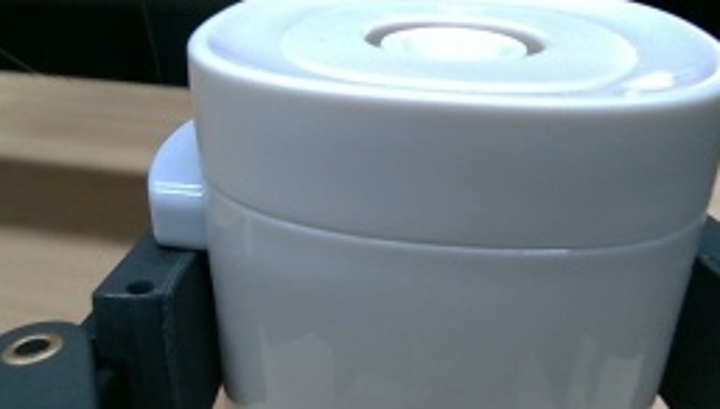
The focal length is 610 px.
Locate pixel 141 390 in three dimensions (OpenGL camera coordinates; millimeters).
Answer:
(-26, -22, -73)

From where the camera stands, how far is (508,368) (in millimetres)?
65

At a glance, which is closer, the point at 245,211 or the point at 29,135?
the point at 245,211

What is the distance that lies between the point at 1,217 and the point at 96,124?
0.170 metres

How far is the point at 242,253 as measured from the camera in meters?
0.070

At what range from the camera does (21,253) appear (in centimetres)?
38.5

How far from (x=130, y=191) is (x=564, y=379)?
434mm

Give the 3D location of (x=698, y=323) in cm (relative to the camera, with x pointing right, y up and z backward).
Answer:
(4.4, -1.5, -7.8)

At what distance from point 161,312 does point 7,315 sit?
0.317 meters

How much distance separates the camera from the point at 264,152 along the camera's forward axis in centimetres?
6.2

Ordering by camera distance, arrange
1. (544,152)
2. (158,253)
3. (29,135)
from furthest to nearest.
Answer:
(29,135), (158,253), (544,152)

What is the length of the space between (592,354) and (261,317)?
0.123 ft

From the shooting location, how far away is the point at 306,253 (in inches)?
2.52

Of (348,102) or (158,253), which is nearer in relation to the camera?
(348,102)

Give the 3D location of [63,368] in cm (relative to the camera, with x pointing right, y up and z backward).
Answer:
(-3.0, -1.7, -6.4)

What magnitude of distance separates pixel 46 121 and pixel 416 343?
600mm

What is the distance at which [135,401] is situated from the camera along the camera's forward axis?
0.073m

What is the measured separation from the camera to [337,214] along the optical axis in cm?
6.1

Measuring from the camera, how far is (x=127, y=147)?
52.6cm

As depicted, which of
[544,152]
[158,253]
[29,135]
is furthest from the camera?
[29,135]

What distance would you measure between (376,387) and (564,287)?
23 mm

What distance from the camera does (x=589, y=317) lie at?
6.5cm
